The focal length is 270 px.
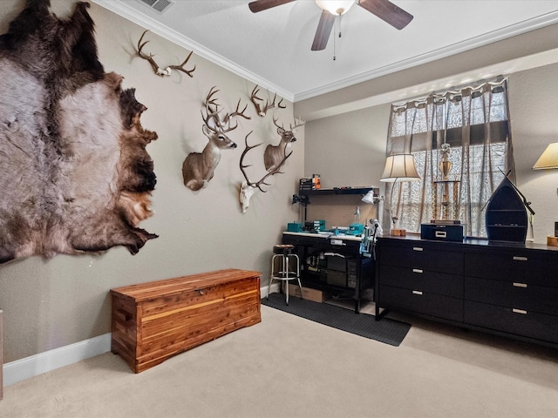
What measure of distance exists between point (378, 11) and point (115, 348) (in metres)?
3.40

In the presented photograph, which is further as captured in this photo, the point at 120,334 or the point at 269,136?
the point at 269,136

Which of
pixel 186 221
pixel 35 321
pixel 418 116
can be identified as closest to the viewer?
pixel 35 321

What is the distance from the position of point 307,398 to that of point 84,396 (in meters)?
1.45

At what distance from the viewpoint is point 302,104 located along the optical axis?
4.31 m

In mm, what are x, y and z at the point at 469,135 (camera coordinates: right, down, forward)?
(2234, -864, 3211)

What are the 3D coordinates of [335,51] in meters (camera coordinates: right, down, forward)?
(0.63, -1.78, 3.09)

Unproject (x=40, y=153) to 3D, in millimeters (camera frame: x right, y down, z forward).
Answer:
(-1775, -412, 2039)

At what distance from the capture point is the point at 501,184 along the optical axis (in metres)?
2.81

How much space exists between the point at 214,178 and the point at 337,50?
79.1 inches

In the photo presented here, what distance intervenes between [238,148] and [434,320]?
115 inches

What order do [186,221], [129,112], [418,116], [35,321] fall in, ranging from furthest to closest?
[418,116] > [186,221] > [129,112] > [35,321]

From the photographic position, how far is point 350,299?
12.6ft

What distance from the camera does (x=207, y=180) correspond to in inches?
120

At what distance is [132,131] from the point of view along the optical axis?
2529 mm

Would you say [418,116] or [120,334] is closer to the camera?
[120,334]

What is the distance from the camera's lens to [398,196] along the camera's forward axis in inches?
146

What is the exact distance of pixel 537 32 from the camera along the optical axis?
258cm

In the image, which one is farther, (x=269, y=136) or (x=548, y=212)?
(x=269, y=136)

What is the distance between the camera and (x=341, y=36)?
9.15 feet

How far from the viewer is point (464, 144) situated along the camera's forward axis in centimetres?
324

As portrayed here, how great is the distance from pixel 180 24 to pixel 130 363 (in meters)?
3.07

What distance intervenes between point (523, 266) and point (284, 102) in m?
3.50
